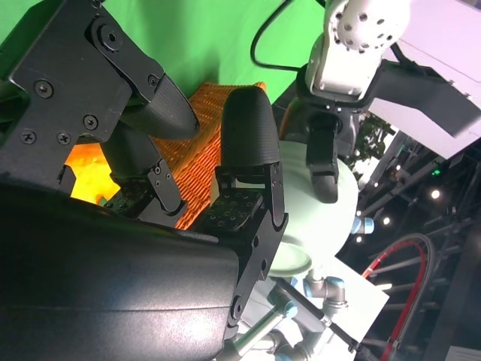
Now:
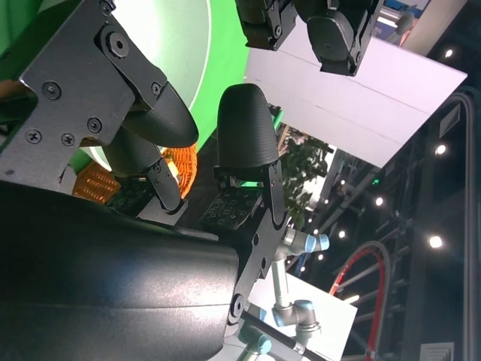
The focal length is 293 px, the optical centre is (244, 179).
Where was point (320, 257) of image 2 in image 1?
[358, 239]
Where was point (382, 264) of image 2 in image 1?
[424, 259]
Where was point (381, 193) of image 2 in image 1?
[439, 186]
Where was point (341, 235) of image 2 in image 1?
[385, 222]
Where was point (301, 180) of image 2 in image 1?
[354, 159]
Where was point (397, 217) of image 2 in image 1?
[452, 214]
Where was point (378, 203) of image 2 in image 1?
[434, 196]
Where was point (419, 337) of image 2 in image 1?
[450, 338]
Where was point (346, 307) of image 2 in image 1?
[377, 293]
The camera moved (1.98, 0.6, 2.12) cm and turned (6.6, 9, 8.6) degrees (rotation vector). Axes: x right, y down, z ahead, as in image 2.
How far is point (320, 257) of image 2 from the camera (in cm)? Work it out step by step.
Same point in image 1: (358, 239)
Lens distortion: small
With the camera's turn undone = (358, 239) rotated by (-6.6, -9, -8.6) degrees = (320, 257)
Parallax in x = 320 - 320 = 0 px, too small to triangulate
Depth ≈ 511.2 cm
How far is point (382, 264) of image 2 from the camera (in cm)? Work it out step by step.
Same point in image 1: (424, 259)
Lens distortion: small
With the camera's turn undone = (424, 259) rotated by (-6.6, -9, -8.6) degrees = (382, 265)
Parallax in y = 265 - 264 = 1 px, too small to triangulate
Depth ≈ 428.9 cm
